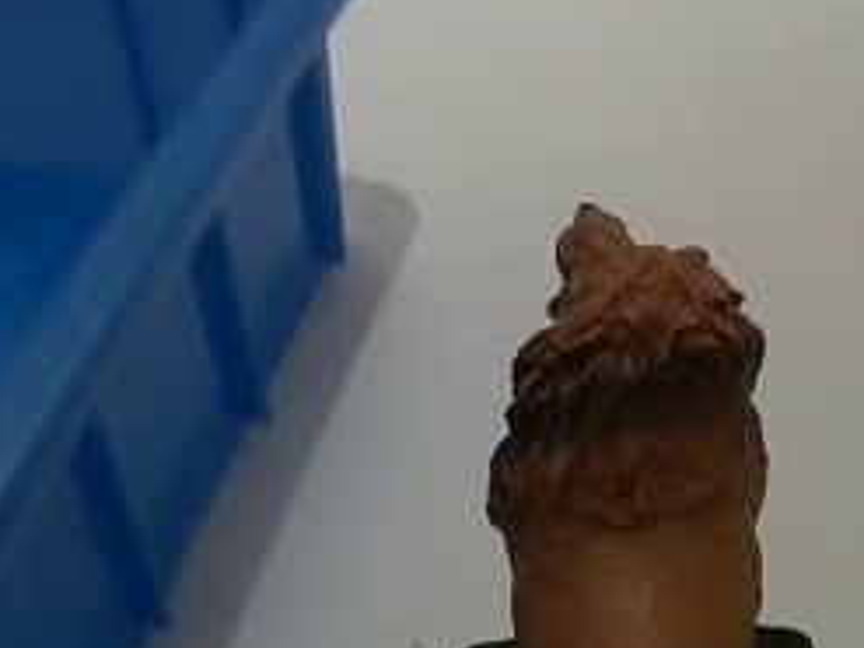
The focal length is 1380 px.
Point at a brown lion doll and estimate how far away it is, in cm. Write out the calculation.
Position in the image: (631, 506)
Endpoints: (511, 586), (759, 598)
Size in the image = √((759 − 511)² + (598 − 586)²) = 248 px
Actual size ≈ 2.9 cm
Depth = focal length × actual size / size in the image = 1380 × 2.9 / 248 = 16.1 cm
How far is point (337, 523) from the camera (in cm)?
25.0
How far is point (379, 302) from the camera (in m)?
0.294
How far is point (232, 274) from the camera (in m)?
0.234
